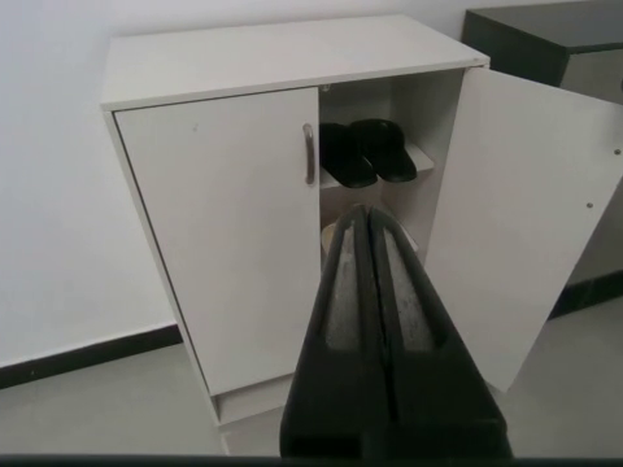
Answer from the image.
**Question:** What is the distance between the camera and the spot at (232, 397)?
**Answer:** 101.1 cm

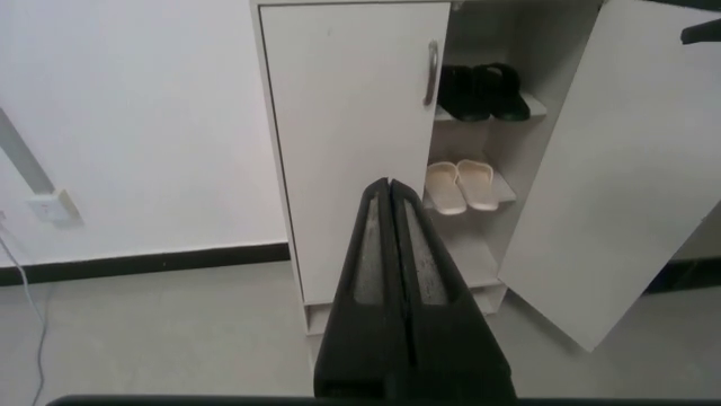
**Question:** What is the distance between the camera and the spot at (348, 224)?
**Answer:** 68.6 cm

